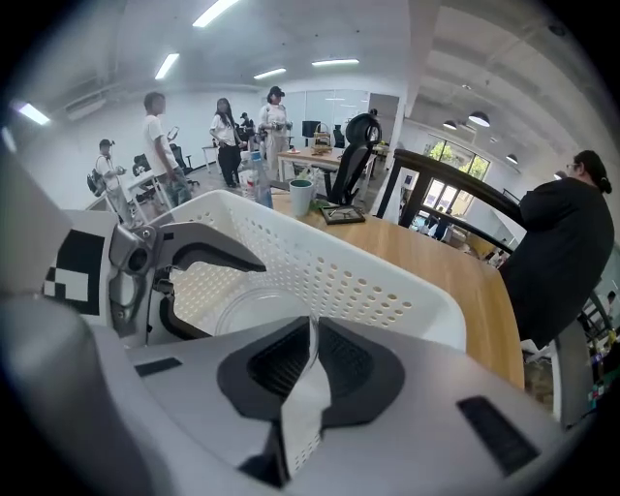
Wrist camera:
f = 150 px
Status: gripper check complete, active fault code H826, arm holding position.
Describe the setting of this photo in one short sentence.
It is a bright indoor workspace with white walls, ceiling lights and several people.
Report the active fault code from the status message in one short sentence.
The active fault code is H826.
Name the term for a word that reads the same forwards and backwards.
A palindrome
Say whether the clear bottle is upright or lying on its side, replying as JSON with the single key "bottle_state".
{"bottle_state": "upright"}
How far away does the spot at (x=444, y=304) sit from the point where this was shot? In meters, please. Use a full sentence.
In this image, the depth of the spot at (x=444, y=304) is roughly 0.09 metres.
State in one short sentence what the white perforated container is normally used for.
It is normally used for holding, storing or carrying things.
